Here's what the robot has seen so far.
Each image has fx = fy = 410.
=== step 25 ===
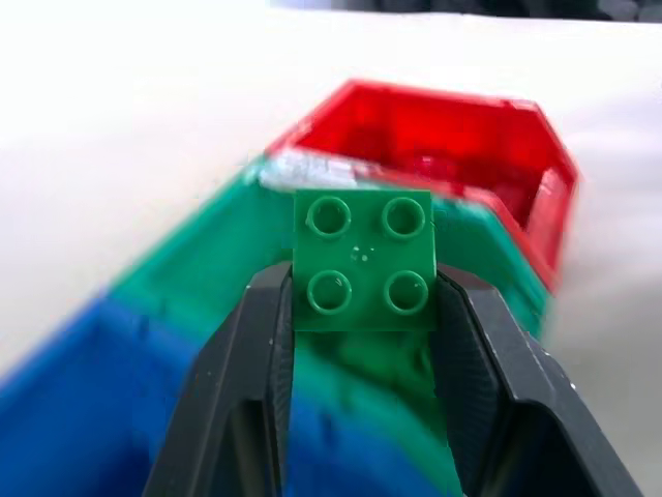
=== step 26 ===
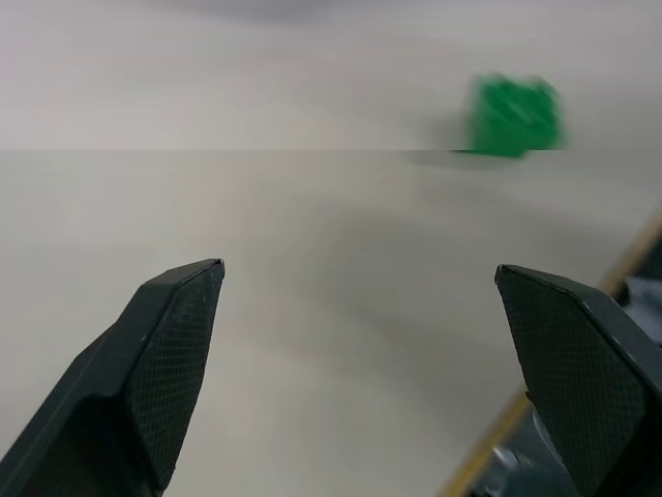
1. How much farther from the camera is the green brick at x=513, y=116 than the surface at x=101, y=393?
around 5.0 in
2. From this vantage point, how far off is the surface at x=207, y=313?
around 3.5 in
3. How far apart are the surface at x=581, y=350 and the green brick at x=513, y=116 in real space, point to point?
around 5.6 in
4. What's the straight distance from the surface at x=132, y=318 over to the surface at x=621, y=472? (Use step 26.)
around 3.1 in
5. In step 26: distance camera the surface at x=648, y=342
around 2.5 in
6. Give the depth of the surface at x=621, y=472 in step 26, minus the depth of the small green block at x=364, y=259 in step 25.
-1.1 in
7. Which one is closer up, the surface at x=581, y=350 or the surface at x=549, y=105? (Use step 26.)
the surface at x=581, y=350
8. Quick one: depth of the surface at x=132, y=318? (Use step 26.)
around 2.6 in
